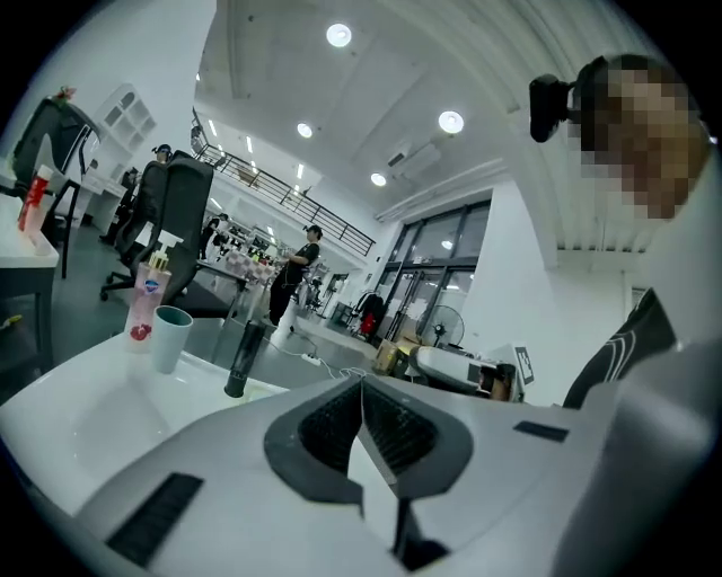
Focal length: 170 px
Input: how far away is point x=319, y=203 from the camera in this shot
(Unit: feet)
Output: 19.2
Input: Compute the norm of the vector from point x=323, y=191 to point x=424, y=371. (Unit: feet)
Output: 23.0
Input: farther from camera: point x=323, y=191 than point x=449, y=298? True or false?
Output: True
